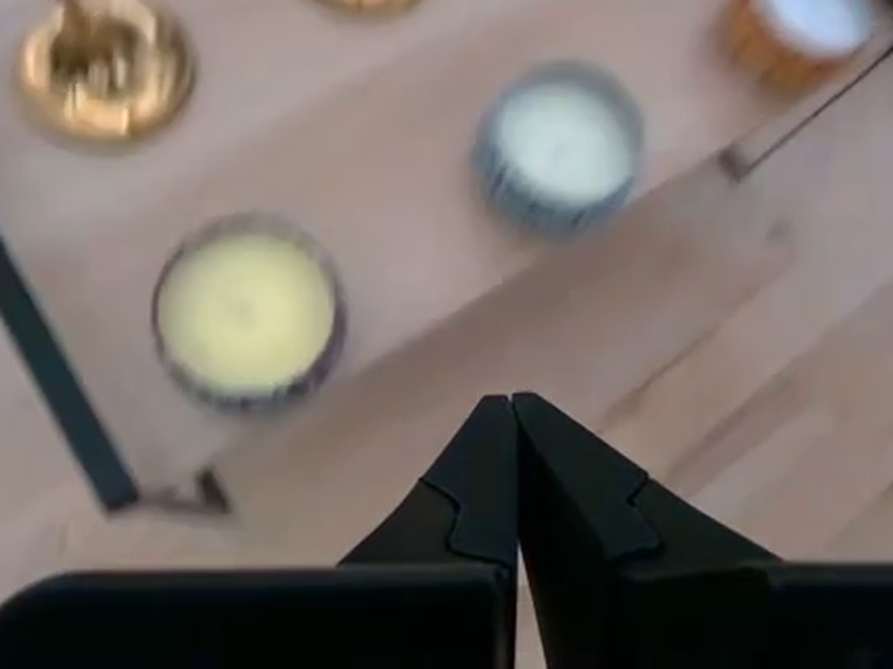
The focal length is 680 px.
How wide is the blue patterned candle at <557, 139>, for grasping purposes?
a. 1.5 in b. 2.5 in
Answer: b.
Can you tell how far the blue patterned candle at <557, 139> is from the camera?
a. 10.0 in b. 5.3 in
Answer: a.
